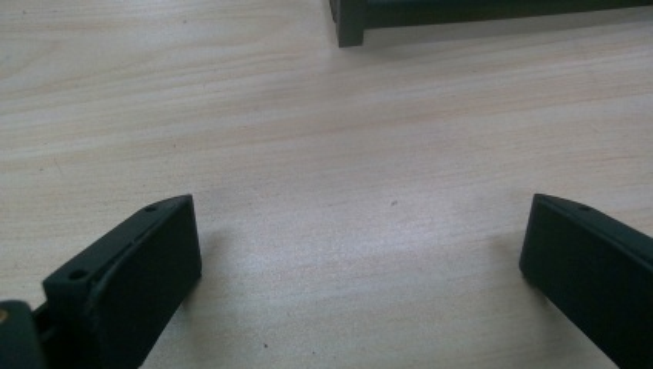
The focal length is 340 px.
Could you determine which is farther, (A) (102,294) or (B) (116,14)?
(B) (116,14)

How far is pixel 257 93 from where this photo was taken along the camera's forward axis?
0.430ft

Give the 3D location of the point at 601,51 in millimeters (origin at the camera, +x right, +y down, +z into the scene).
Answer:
(116, -56, 140)

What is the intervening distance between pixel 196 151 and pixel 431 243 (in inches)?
3.45

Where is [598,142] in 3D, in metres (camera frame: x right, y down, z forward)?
(0.100, -0.016, 0.122)

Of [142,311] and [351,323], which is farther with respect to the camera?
[351,323]

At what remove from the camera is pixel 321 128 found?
124mm

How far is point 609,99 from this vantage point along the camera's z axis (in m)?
0.13

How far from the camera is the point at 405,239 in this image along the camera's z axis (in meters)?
0.11

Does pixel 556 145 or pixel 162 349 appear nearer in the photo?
pixel 162 349

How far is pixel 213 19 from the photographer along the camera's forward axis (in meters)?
0.15

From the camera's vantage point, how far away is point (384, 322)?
0.10m

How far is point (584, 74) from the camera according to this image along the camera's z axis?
135mm

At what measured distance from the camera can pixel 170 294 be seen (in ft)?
0.24

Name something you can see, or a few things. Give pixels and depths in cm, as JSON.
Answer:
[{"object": "rack", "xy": [354, 19], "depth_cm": 12.8}]

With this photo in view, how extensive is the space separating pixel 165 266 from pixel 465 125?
109 mm

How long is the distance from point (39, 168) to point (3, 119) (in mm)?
29

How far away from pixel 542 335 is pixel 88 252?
0.382 ft
